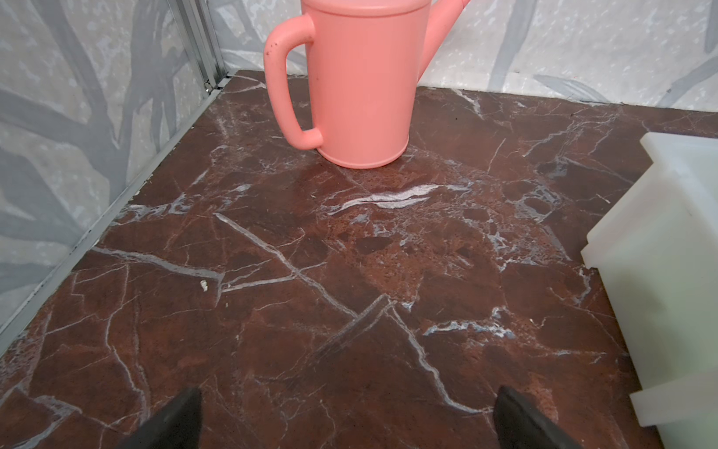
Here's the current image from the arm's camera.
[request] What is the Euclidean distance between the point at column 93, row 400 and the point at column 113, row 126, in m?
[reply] 0.263 m.
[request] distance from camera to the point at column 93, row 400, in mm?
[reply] 151 mm.
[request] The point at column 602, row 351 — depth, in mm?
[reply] 179 mm.
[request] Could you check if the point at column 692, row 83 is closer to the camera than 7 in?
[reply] No.
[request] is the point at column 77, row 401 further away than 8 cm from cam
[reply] Yes.
